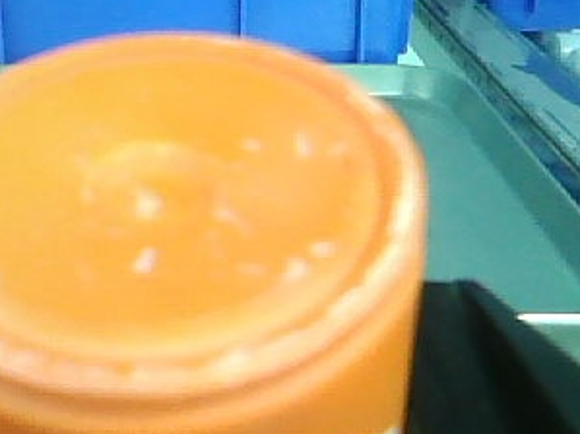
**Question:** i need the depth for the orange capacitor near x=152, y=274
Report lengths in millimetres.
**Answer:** Looks like 77 mm.

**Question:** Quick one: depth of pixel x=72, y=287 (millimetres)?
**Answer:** About 76 mm from the camera.

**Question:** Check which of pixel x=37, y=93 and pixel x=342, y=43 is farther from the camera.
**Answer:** Pixel x=342, y=43 is farther.

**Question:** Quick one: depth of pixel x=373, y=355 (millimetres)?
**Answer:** It's roughly 80 mm from the lens.

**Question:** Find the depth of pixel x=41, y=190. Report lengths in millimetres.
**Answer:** It's 82 mm away.

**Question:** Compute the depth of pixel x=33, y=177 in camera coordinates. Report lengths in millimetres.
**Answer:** It's roughly 83 mm from the lens.

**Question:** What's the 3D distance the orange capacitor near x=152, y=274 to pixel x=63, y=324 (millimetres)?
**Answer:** About 8 mm apart.

